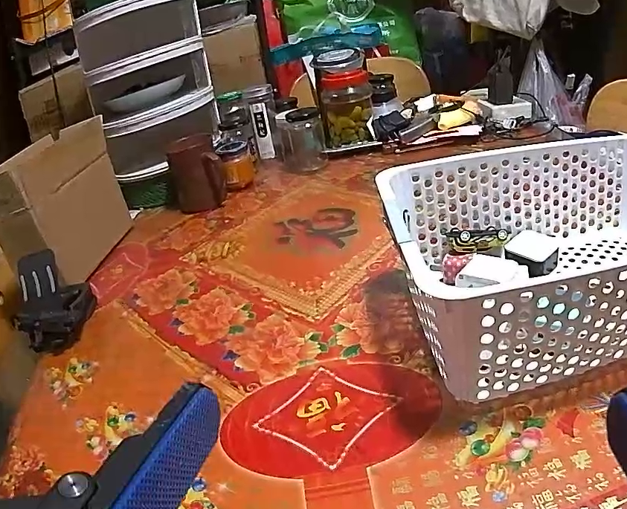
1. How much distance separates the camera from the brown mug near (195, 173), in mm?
725 millimeters
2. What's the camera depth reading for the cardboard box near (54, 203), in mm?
570 millimeters
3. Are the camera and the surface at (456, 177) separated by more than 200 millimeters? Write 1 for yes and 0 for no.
1
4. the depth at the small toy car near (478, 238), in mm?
418 millimeters
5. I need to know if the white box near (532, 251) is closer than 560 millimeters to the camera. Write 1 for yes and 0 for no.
1
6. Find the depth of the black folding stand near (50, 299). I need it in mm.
499 millimeters
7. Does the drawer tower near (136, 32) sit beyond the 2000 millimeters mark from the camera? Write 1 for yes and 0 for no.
0
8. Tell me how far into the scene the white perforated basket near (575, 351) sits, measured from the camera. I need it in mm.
278 millimeters
